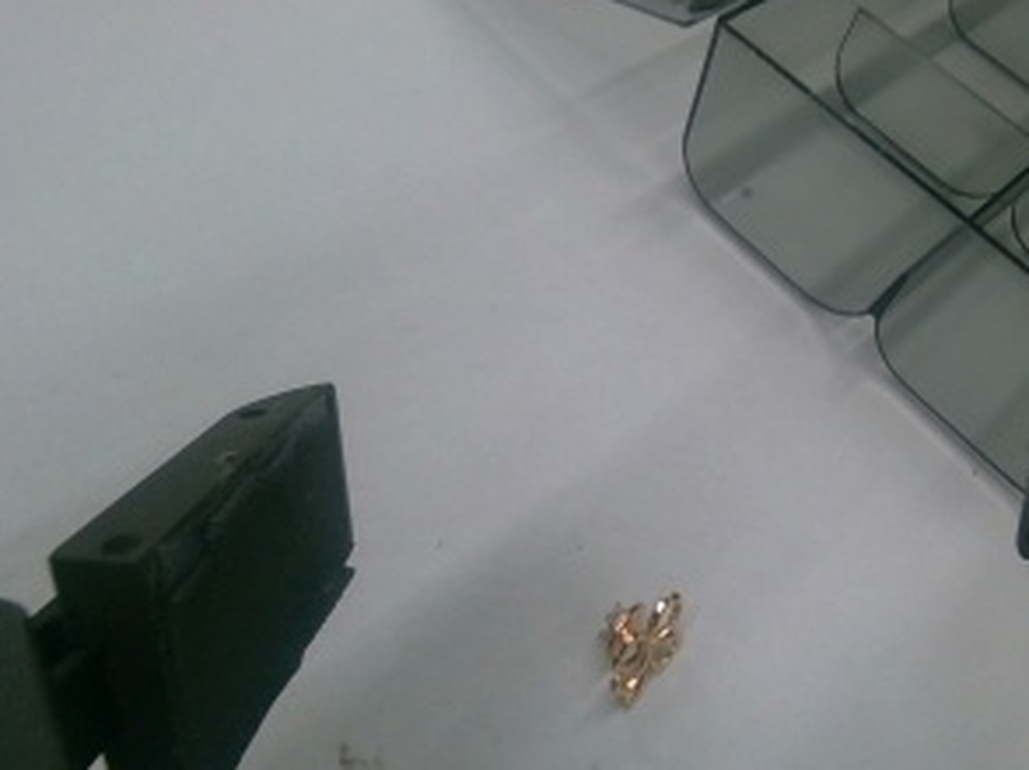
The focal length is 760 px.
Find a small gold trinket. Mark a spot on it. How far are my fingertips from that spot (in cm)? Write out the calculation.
Where the fingertips would meet: pixel (673, 420), depth ~ 11.2 cm
Small gold trinket: pixel (642, 649), depth ~ 13.7 cm
Ahead = object depth - fingertip depth = 13.7 - 11.2 = 2.5 cm
Right of the fingertips ~ -0.3 cm
Down from the fingertips ~ 4.2 cm
Straight-line distance = sqrt(ahead**2 + right**2 + down**2) = sqrt(2.5**2 + (-0.3)**2 + 4.2**2) = 4.9 cm
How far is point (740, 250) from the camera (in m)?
0.184
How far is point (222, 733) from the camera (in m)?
0.067
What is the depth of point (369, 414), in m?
0.150
